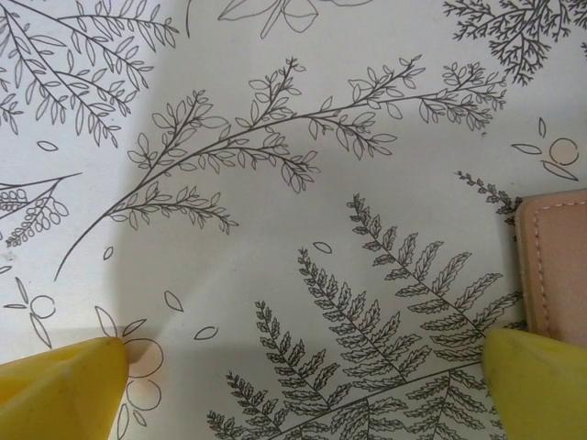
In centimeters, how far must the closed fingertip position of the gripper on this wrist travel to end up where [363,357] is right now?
1.6

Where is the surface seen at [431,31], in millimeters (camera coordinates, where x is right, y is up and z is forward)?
(36, 50, 94)

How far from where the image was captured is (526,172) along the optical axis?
0.307ft

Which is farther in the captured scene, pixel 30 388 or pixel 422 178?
pixel 422 178

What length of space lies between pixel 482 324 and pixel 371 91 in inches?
2.70

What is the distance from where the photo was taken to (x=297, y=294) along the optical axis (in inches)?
3.76

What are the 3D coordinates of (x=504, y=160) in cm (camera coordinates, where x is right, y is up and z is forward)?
(5.5, 1.6, 9.4)

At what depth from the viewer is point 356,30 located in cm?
9.5

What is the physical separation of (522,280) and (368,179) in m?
0.048

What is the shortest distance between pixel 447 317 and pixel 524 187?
40mm

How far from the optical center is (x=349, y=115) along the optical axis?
0.095 meters

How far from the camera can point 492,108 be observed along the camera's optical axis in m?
0.094

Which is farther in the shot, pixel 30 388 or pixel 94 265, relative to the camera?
pixel 94 265

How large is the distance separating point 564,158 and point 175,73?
10.6cm

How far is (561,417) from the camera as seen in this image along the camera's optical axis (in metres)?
0.067

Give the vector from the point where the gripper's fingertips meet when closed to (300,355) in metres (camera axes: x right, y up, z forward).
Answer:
(-0.001, -0.002, 0.002)

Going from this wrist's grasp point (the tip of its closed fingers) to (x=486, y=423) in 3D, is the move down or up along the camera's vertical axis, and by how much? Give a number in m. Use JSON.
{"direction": "down", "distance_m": 0.020}

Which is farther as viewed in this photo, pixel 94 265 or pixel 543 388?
pixel 94 265

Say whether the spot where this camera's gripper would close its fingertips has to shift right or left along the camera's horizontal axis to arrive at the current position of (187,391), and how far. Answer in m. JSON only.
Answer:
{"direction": "left", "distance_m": 0.031}

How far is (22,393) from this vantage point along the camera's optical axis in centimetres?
6.5

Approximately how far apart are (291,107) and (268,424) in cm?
8.6

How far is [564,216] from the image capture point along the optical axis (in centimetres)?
8.8

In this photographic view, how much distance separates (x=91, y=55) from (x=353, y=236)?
87 millimetres

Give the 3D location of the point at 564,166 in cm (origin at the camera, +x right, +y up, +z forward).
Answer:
(7.1, 1.4, 9.3)

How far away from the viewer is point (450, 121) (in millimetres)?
94
